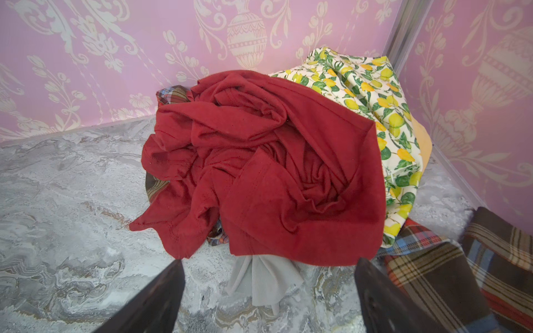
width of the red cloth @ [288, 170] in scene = 21.5 cm
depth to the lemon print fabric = 31.0 cm
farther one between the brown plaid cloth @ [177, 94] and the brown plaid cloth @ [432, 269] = The brown plaid cloth @ [177, 94]
